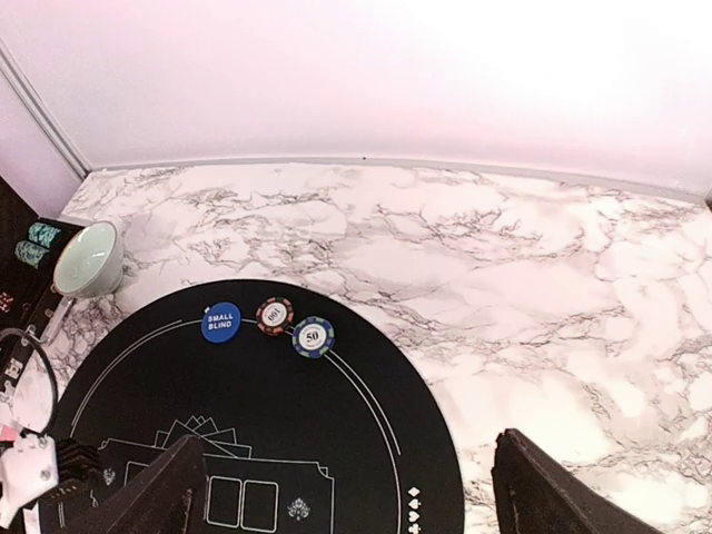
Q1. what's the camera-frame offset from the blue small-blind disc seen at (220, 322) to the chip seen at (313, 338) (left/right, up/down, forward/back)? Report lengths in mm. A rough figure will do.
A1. right by 106, down by 6, back by 48

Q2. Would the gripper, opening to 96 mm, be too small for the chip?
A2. No.

